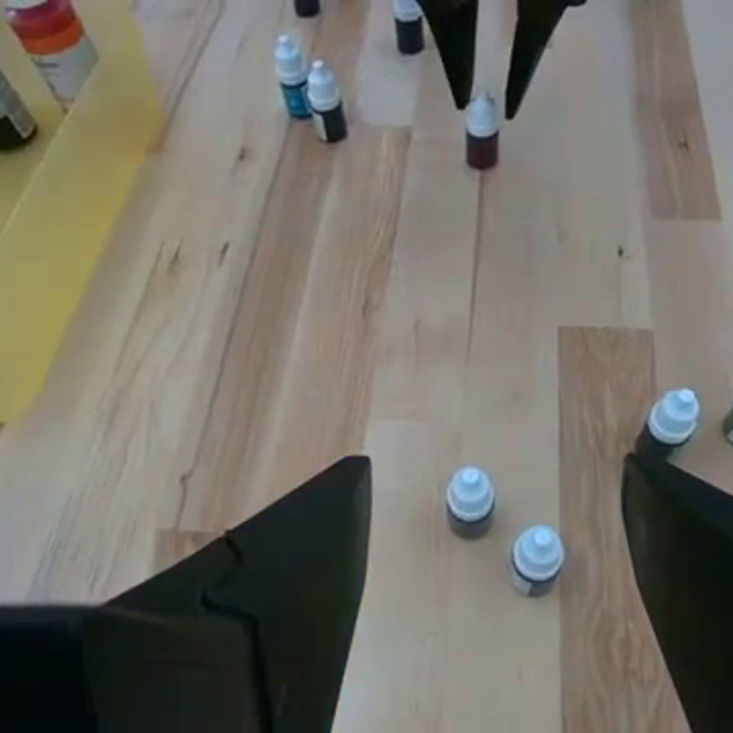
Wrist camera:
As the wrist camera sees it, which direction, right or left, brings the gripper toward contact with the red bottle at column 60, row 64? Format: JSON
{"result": "left"}
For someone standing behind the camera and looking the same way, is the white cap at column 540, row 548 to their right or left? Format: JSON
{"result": "right"}
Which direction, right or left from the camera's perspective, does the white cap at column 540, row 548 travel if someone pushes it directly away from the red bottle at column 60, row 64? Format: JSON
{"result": "right"}
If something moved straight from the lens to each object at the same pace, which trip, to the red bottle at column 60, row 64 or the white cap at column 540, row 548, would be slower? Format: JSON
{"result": "the red bottle"}
